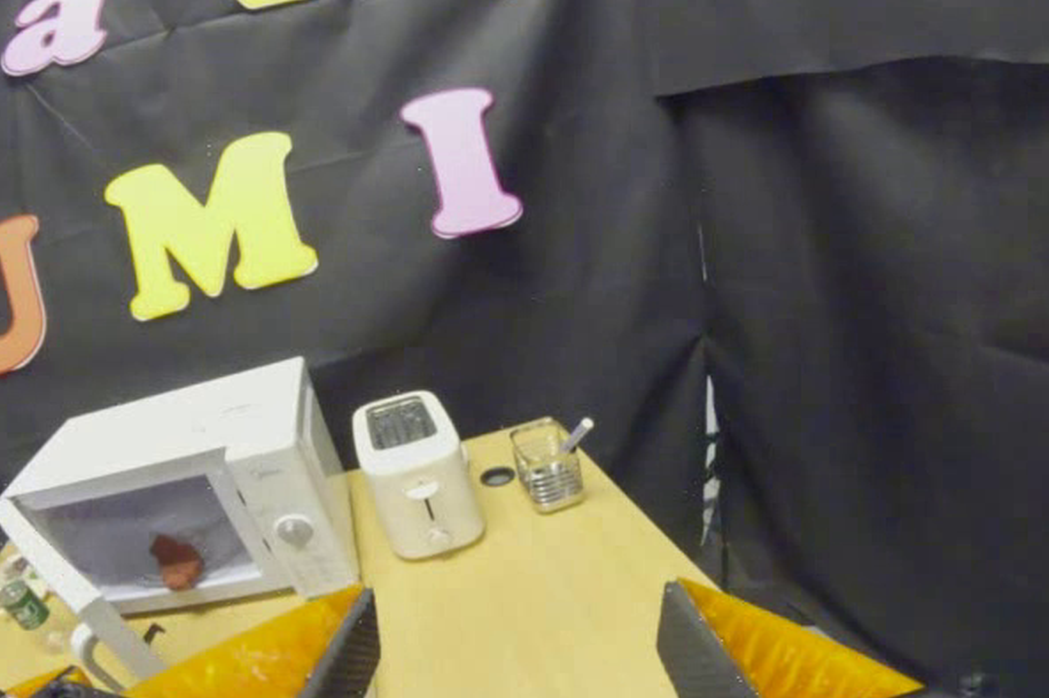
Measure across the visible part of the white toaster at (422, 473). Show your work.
Physical span ≈ 12.2 cm
Endpoints: (370, 489), (465, 460)
Span in the image = √((465 - 370)² + (489 - 460)²) = 99 px
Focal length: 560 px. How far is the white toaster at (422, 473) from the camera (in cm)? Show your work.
Depth = focal length · physical span / span in the image = 560 · 12.2 / 99 = 69.0 cm
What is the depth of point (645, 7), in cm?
82.6
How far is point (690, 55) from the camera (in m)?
0.79
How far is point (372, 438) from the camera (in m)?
0.71
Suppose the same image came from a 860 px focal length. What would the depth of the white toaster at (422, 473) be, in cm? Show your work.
Depth = focal length · physical span / span in the image = 860 · 12.2 / 99 = 106.0 cm
